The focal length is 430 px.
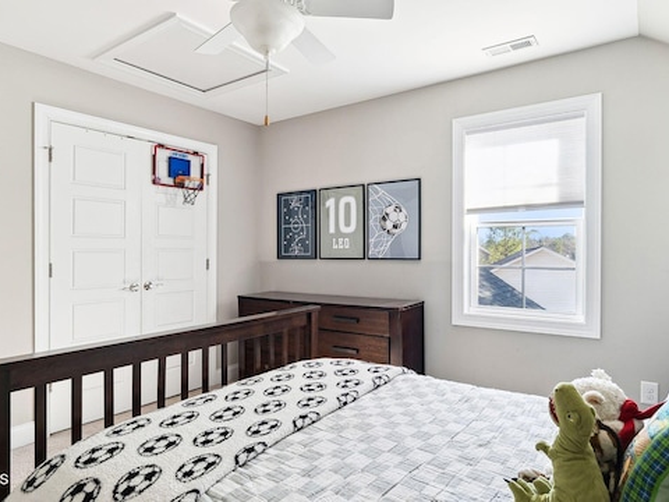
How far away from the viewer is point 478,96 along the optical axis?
309cm

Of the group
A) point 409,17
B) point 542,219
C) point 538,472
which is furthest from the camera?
point 542,219

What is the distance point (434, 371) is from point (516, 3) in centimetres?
245

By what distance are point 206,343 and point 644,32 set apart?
2.91 m

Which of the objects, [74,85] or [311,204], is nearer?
[74,85]

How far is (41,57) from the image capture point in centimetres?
291

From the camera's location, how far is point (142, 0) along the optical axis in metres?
2.22

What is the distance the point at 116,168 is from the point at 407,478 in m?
3.09

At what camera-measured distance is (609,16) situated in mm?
2275

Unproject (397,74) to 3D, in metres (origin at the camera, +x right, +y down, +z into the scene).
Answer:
(0.46, -1.27, 3.09)

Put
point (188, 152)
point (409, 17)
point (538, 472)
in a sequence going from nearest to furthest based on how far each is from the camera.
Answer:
point (538, 472), point (409, 17), point (188, 152)

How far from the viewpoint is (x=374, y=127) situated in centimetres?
361

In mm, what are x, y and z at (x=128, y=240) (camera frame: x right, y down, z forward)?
(-1577, -80, 3371)

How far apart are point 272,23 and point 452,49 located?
1.52 metres

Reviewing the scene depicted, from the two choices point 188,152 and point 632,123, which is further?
point 188,152

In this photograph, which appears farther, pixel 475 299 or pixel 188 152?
pixel 188 152

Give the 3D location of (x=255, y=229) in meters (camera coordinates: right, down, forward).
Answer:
(-0.80, -0.22, 4.42)

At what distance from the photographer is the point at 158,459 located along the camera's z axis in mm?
1159

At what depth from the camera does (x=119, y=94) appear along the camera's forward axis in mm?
3318

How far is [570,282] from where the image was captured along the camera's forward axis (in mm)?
2808

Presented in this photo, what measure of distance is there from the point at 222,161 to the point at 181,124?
0.49 meters

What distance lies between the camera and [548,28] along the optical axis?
2.41m

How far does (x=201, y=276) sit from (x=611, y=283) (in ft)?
10.4
